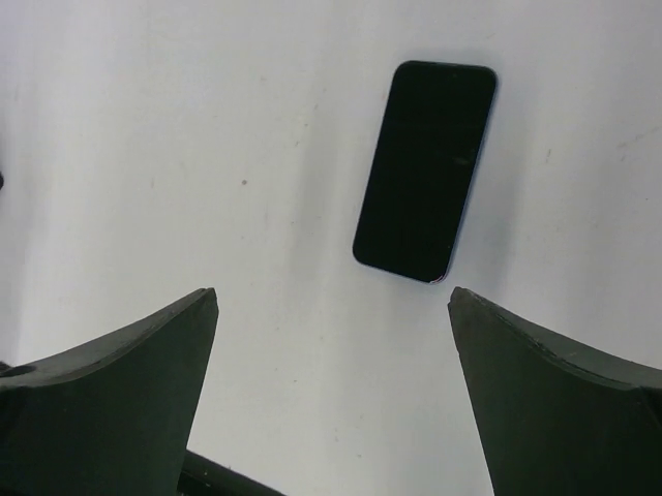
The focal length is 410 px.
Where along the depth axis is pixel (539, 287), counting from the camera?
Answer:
Approx. 25.4 cm.
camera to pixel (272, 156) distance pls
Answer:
Approx. 33.0 cm.
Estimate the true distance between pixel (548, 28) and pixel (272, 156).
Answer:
Approx. 21.1 cm.
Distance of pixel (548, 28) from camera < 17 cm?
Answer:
Nope.
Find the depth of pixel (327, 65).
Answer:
Approx. 31.0 cm.
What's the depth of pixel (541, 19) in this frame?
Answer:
Approx. 25.3 cm.
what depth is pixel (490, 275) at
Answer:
Approx. 26.6 cm.
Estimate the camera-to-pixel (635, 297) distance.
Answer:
Approx. 23.5 cm.
